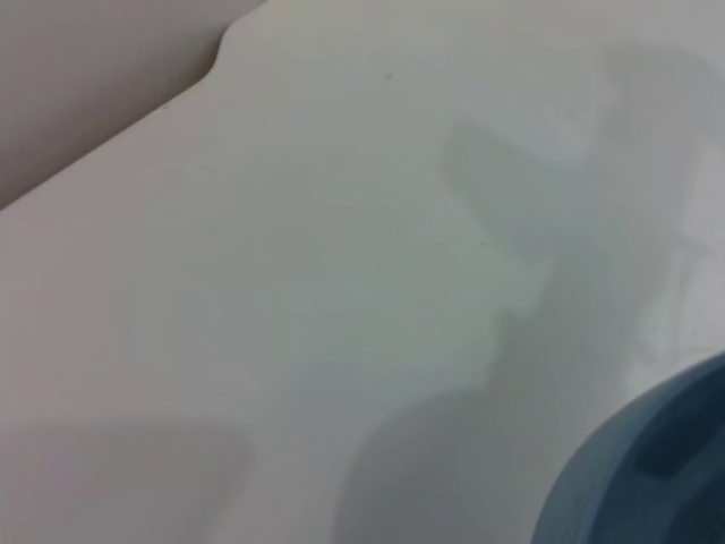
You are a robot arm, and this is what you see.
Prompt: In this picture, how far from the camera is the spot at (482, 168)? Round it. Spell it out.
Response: thirty-nine centimetres

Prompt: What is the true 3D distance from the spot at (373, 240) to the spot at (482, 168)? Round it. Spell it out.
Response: nine centimetres

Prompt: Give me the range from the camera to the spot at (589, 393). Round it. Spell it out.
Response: thirty-two centimetres

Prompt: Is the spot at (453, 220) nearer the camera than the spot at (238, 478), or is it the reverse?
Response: the spot at (238, 478)

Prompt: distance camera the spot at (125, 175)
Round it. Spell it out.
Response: thirty-five centimetres

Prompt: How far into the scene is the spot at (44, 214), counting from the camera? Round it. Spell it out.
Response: thirty-three centimetres

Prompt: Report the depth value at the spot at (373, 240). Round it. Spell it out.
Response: thirty-five centimetres

